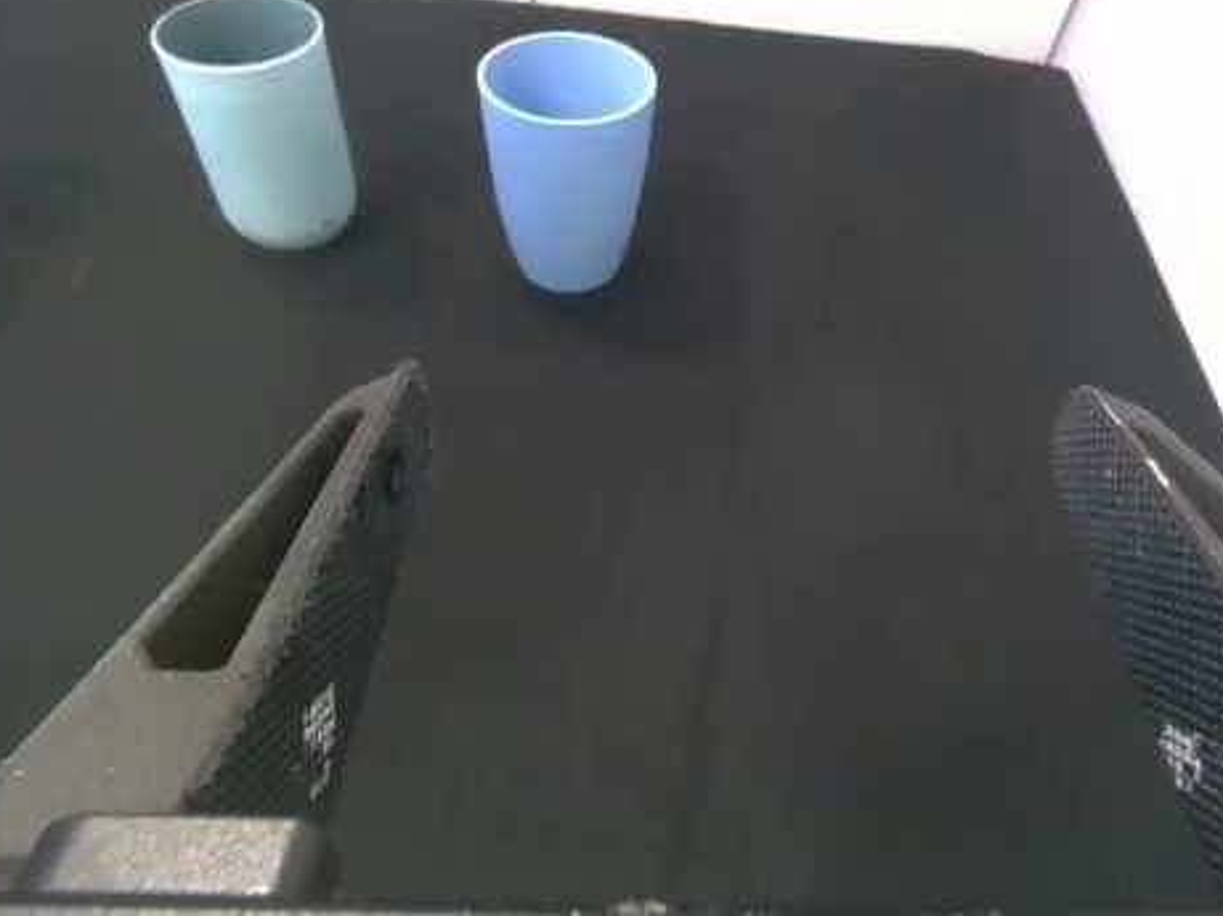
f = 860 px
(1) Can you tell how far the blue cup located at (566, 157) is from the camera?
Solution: 36.3 centimetres
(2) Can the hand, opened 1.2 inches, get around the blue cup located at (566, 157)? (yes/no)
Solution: No
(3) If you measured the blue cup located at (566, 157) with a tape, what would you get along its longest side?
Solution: 12.0 centimetres
